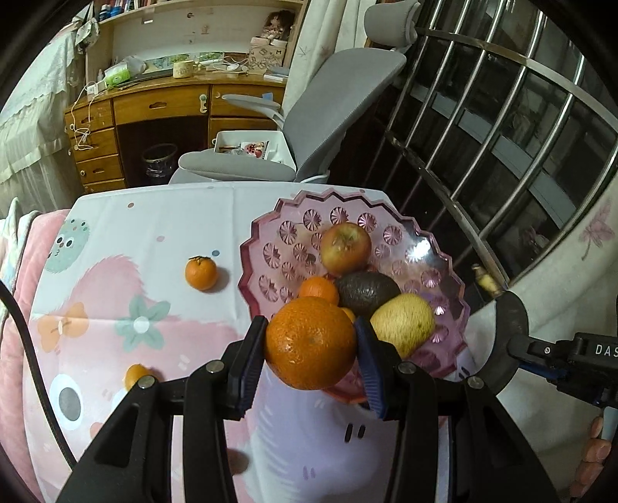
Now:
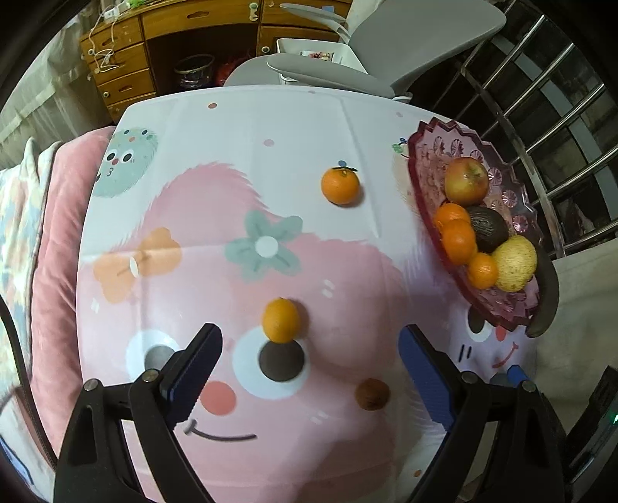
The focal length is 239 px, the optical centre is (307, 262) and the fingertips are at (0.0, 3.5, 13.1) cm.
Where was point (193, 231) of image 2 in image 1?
[98, 308]
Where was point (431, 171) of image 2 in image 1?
[301, 246]
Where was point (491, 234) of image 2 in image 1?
[371, 299]
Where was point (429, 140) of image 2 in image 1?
[293, 216]
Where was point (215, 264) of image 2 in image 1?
[107, 334]
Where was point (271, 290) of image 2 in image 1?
[139, 359]
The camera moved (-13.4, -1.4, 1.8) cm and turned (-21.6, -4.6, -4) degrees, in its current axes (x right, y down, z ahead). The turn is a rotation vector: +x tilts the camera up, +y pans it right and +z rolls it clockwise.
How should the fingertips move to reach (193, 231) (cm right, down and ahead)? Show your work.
Match in image 1: (98, 308)
Lens distortion: too large to triangulate
Depth: about 21.2 cm
Right of the camera: about -11.1 cm
Down from the camera: about -3.0 cm
From the fingertips = (right, down, depth) - fingertips = (-11.1, -3.0, 21.2) - (0.0, 3.5, 13.1) = (-11.1, -6.5, 8.1) cm
Between the fingers? no
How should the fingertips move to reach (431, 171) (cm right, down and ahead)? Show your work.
Match in image 1: (301, 246)
Lens distortion: too large to triangulate
Depth: about 25.8 cm
Right of the camera: about 15.8 cm
Down from the camera: about -11.6 cm
From the fingertips = (right, down, depth) - fingertips = (15.8, -11.6, 25.8) - (0.0, 3.5, 13.1) = (15.8, -15.1, 12.7) cm
Between the fingers? no
